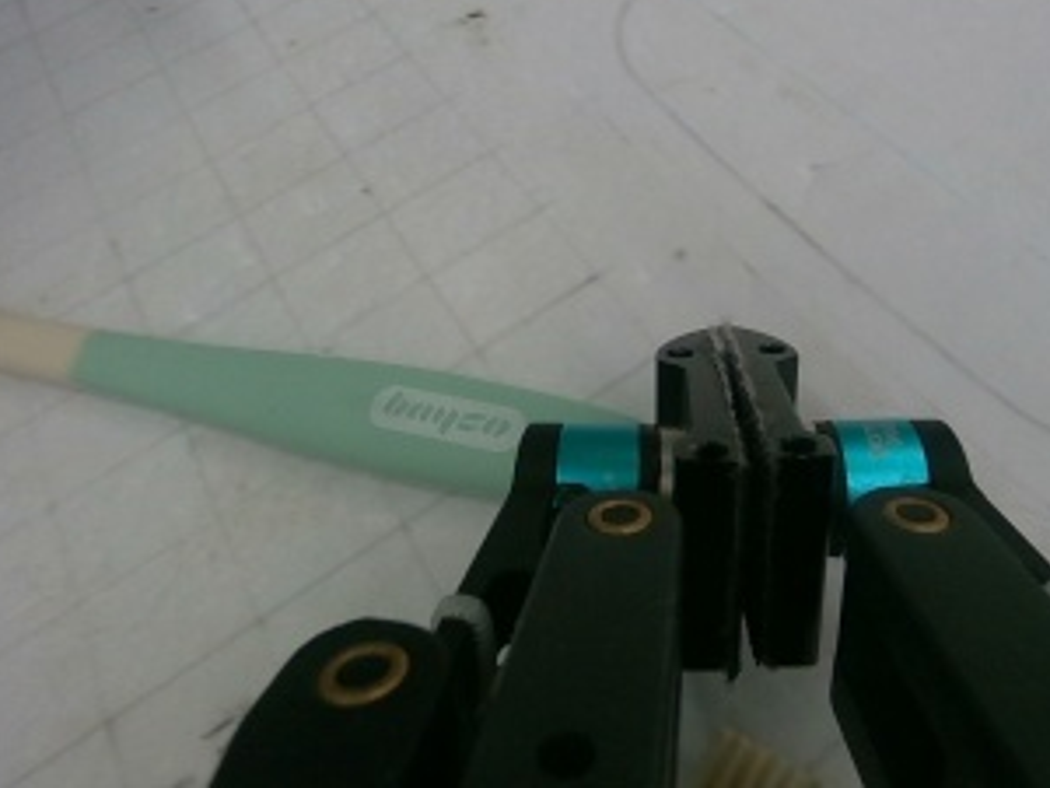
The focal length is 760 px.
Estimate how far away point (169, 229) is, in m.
0.150
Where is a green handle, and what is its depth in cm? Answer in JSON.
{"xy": [414, 425], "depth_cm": 11.3}
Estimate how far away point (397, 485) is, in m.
0.116
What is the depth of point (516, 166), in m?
0.145
